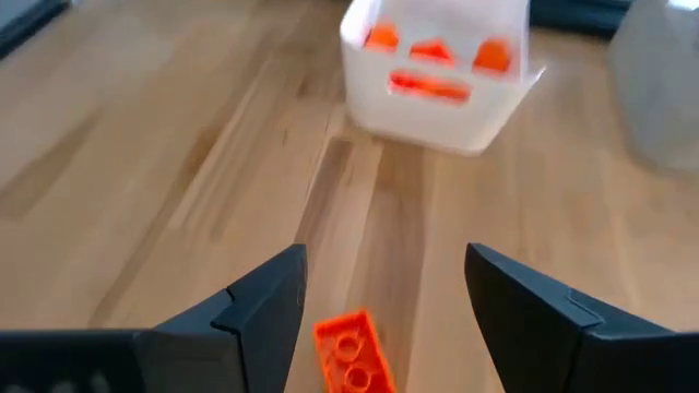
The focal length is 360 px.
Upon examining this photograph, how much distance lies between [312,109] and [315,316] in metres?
0.175

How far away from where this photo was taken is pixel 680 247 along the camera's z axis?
0.819 ft

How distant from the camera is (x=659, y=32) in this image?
0.292 m

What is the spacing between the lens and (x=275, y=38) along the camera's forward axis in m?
0.359

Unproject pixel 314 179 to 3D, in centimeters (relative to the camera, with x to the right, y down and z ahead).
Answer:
(-3.1, -1.3, 26.4)

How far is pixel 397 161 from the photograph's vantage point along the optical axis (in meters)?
0.279

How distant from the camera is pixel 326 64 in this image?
339 mm

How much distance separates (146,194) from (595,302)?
0.870ft

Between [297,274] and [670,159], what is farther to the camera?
[670,159]

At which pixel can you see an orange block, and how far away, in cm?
[352, 355], 17.9 cm

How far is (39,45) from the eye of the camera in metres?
0.332

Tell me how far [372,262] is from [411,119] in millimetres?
112

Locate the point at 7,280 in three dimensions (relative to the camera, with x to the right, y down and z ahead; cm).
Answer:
(-20.9, 5.0, 21.0)

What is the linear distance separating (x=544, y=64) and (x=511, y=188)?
17.4 cm

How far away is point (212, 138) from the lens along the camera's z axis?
28.0 centimetres

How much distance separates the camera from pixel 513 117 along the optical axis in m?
0.315

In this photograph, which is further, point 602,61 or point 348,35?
point 602,61
